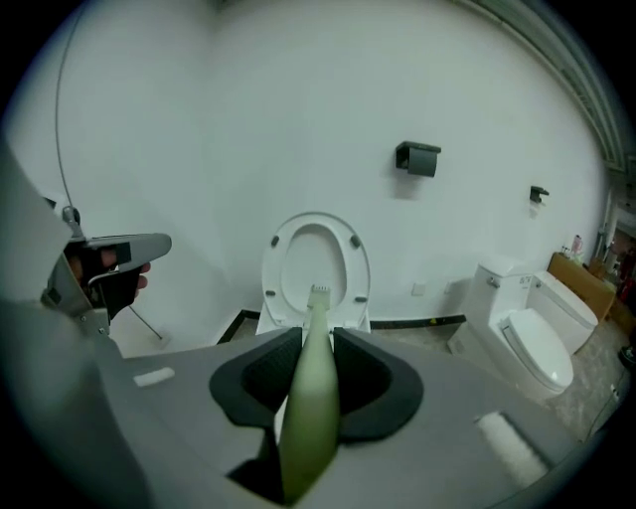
- Locate any toilet lid and estimate the distance from the camera (centimeters).
= (x=316, y=267), 50.6 cm
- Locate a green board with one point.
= can't see any green board
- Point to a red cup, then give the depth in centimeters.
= not in frame
